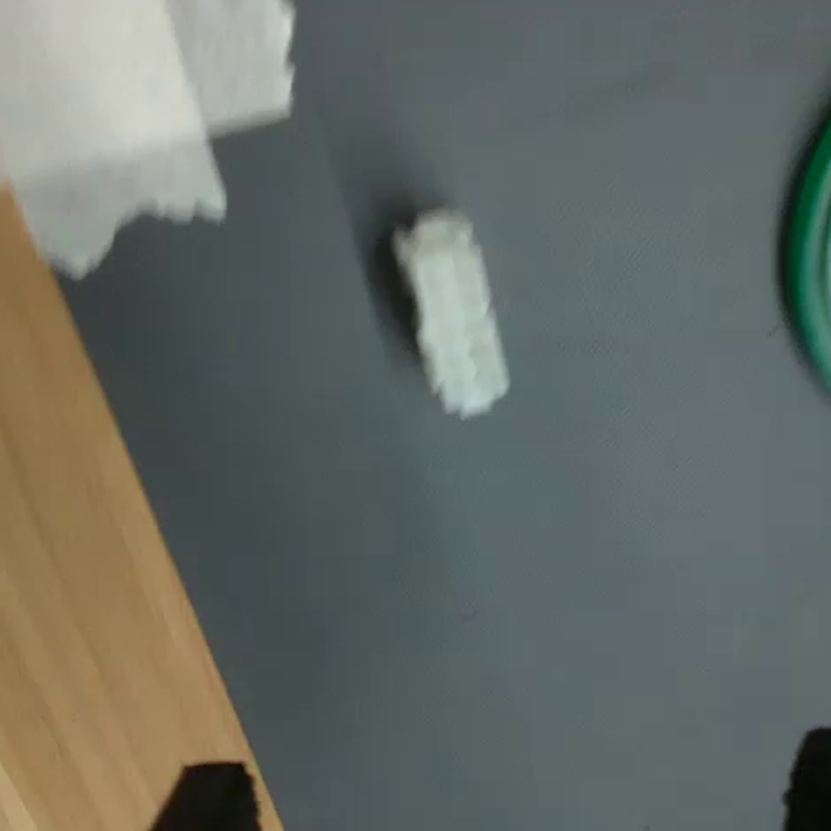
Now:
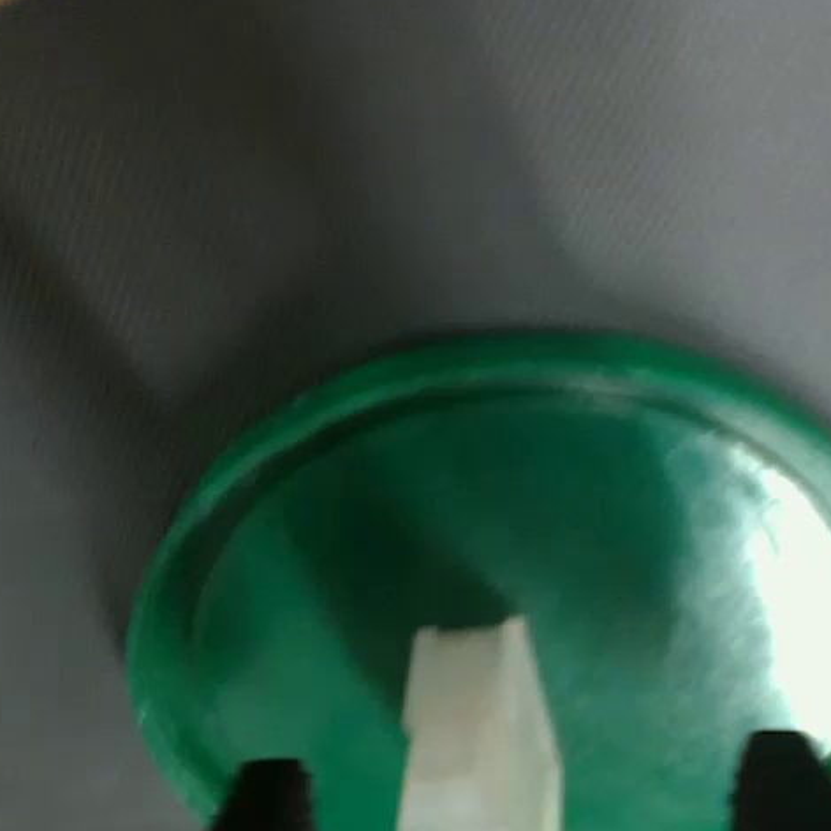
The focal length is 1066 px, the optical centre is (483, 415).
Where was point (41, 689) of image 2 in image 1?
[712, 222]
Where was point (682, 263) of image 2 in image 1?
out of view
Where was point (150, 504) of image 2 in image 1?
out of view
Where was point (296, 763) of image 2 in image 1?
on the gripper
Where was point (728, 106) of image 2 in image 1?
out of view
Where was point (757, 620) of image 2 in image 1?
out of view
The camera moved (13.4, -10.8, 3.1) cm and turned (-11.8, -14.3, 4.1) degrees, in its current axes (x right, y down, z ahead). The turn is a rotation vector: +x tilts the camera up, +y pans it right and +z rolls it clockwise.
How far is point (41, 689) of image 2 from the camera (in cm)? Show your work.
Match in image 1: (712, 222)
Lens distortion: small
With the camera's turn undone = (712, 222) rotated by (11.8, 14.3, -4.1) degrees = (1014, -78)
Parallax in x = 1014 - 41 = 973 px
Pixels from centre = 1014 - 483 = 531 px
Depth = (focal length * move right - pixels from centre * move ahead) / parallax = (1066 * 13.4 - 531 * 3.1) / 973 = (14284.4 - 1646.1) / 973 = 12638.3 / 973 = 13.0 cm
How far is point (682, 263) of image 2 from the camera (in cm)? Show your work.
Match in image 1: out of view, so can't triangulate
Depth ~ 10.0 cm
